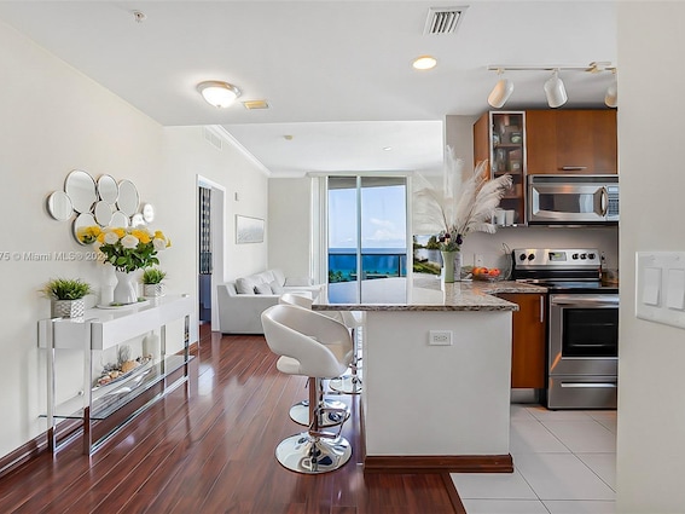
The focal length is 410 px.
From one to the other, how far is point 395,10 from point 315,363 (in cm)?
187

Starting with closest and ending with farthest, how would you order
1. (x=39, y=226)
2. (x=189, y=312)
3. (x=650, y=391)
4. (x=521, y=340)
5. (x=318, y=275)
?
(x=650, y=391) → (x=39, y=226) → (x=521, y=340) → (x=189, y=312) → (x=318, y=275)

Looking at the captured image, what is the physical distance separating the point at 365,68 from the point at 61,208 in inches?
87.4

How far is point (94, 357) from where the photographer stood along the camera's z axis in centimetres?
286

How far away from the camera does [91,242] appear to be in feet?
9.61

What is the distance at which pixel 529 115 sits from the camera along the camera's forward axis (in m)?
3.52

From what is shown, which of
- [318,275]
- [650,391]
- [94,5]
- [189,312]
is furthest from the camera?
[318,275]

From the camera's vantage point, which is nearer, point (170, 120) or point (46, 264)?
point (46, 264)

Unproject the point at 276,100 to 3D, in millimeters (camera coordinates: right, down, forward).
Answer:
(-550, -1290, 3386)

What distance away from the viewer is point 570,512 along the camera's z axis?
1942 mm

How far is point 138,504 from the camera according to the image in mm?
1980

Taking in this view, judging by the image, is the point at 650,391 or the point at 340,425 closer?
the point at 650,391

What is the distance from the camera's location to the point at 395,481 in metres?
2.17

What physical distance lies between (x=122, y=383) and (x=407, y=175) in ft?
22.0

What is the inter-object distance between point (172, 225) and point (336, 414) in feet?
8.72

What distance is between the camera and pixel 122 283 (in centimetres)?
313

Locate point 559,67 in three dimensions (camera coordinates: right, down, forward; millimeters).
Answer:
(1494, -1304, 2821)

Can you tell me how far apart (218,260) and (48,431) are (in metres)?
3.47

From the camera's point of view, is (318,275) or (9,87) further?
(318,275)

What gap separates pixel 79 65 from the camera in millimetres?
2738

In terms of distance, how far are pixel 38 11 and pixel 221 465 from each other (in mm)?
2630

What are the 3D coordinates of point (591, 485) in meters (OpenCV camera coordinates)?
(1.30, 1.20, 2.15)

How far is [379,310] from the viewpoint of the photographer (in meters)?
2.23
